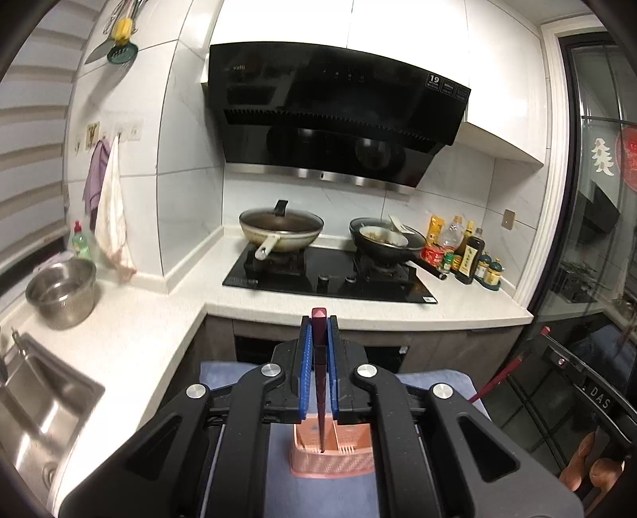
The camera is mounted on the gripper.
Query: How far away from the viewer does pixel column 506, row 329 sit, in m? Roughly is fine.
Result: 0.79 m
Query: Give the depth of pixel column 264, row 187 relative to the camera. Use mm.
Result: 1105 mm
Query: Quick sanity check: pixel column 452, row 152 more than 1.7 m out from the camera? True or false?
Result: false
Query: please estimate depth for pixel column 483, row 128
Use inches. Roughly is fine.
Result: 25 in
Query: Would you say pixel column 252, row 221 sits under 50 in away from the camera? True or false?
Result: true
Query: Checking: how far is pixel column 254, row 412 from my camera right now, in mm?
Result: 56 mm
